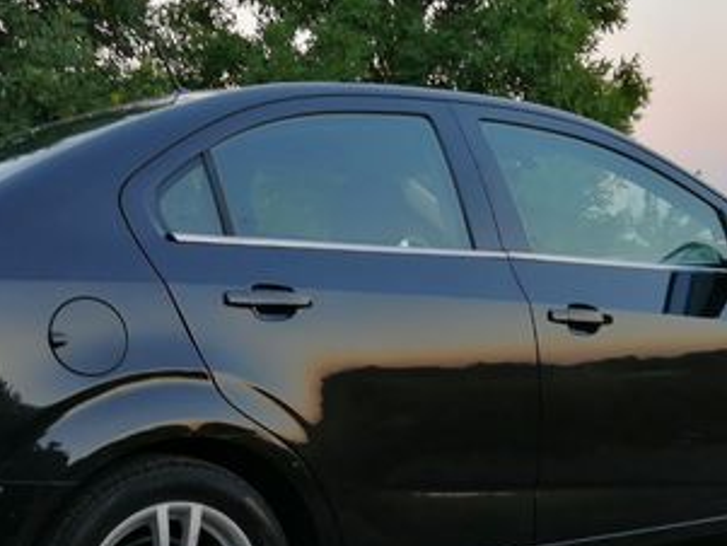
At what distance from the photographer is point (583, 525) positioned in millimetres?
4541

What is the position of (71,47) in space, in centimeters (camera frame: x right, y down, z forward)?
(-228, -175, 1184)

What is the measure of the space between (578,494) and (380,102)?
1325 mm

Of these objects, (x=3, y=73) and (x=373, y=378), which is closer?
(x=373, y=378)

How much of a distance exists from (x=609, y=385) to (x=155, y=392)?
5.23ft

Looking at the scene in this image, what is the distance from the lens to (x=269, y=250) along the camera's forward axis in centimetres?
398

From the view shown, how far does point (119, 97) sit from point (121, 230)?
9587 millimetres

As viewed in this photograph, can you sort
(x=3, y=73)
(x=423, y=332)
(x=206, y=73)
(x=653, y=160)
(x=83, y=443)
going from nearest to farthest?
1. (x=83, y=443)
2. (x=423, y=332)
3. (x=653, y=160)
4. (x=3, y=73)
5. (x=206, y=73)

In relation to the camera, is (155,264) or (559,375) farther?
(559,375)

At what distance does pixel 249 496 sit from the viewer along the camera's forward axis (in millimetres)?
3787

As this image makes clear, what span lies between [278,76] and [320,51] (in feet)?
1.74

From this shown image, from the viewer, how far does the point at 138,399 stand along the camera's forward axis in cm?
360

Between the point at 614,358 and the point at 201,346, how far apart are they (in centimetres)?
148

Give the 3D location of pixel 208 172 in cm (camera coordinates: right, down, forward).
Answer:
(-41, -26, 401)

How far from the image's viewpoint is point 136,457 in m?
3.64

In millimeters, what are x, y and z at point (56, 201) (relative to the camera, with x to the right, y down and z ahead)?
(-762, -175, 3729)

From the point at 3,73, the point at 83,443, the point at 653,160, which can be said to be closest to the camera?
the point at 83,443

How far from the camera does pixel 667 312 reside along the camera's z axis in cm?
483

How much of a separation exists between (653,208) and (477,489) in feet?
4.38

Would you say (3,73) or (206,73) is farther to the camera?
(206,73)

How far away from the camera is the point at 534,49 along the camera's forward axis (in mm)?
16639

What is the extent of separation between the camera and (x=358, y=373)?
4.01 meters

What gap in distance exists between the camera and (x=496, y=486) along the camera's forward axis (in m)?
4.31
